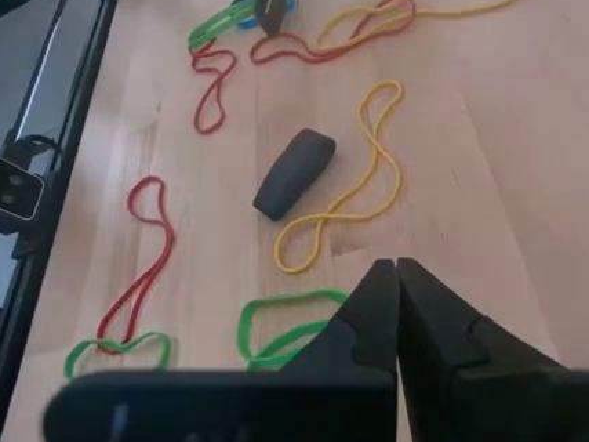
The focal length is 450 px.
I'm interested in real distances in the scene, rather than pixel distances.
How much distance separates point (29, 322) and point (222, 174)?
0.175 meters

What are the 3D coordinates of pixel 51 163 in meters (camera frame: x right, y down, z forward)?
(-0.214, -0.051, 0.425)

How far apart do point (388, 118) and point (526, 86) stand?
0.268 ft

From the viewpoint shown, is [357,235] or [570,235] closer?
[570,235]

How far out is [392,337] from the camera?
0.070 metres

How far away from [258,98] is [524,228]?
21.8 cm

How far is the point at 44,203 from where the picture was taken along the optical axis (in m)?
0.388

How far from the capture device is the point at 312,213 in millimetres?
268

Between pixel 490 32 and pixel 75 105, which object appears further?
pixel 75 105

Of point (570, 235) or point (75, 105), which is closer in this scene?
point (570, 235)

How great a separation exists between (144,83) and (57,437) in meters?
0.434

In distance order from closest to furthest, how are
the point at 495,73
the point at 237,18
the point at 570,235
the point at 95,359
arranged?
the point at 570,235
the point at 495,73
the point at 95,359
the point at 237,18

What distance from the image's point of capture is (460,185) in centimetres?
23.1

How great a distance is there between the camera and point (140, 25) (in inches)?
19.47

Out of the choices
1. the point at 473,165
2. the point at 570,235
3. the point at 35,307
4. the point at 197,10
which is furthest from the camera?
the point at 197,10

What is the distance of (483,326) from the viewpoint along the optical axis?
73mm

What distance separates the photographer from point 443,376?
6.7 cm

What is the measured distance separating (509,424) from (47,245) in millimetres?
394

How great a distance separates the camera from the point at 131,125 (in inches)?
15.95

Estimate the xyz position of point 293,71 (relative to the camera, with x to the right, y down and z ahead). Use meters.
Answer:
(0.000, -0.113, 0.340)

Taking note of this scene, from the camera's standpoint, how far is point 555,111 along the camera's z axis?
0.225 meters

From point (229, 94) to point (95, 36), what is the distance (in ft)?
0.836

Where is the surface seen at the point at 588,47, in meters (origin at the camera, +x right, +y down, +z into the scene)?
(0.165, -0.098, 0.232)
